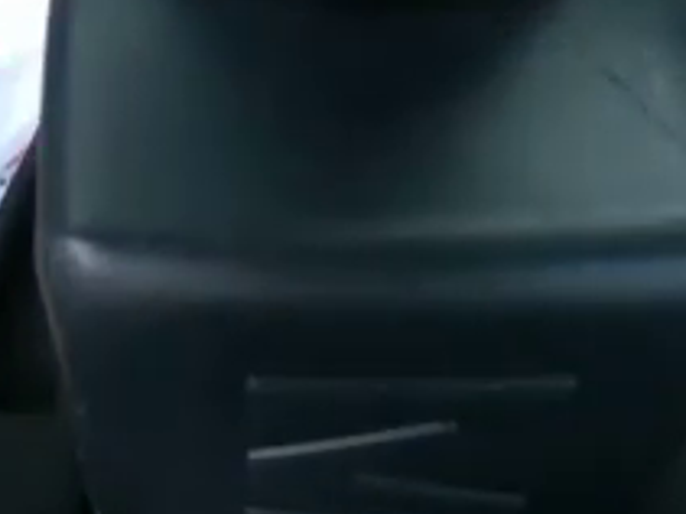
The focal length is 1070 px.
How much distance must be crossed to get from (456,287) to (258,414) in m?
0.015

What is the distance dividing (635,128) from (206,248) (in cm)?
2.4

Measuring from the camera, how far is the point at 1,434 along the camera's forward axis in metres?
0.078

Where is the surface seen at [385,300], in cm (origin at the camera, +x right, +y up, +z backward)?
(0.2, -0.2, -5.5)

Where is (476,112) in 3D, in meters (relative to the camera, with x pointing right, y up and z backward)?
(0.007, 0.008, -0.059)

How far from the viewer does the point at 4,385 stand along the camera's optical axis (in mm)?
83

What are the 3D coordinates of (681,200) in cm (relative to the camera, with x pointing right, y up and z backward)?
(1.7, 0.3, -5.7)

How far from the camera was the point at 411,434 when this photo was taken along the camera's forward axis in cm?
6.5

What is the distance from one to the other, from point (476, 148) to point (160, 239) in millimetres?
17

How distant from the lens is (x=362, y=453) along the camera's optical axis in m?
0.066

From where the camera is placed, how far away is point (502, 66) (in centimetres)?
6.0

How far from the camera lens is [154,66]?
0.193ft

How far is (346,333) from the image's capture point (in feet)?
0.185

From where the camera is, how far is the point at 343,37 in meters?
0.060

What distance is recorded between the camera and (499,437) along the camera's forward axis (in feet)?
0.215
